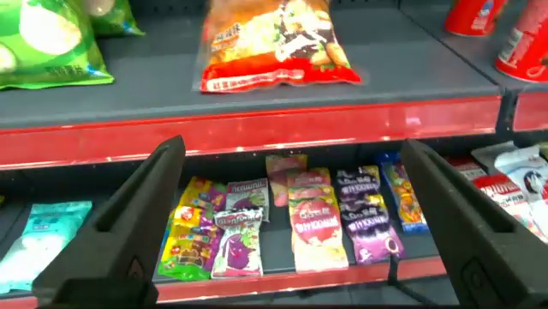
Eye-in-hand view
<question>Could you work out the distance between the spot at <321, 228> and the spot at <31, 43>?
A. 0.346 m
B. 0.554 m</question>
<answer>B</answer>
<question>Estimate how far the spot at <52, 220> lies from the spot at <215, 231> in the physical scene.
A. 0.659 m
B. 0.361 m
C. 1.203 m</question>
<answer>B</answer>
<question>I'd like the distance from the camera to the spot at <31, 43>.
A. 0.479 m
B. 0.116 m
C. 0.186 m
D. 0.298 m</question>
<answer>D</answer>
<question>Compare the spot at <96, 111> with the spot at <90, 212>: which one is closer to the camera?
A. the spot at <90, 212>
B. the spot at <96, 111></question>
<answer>B</answer>
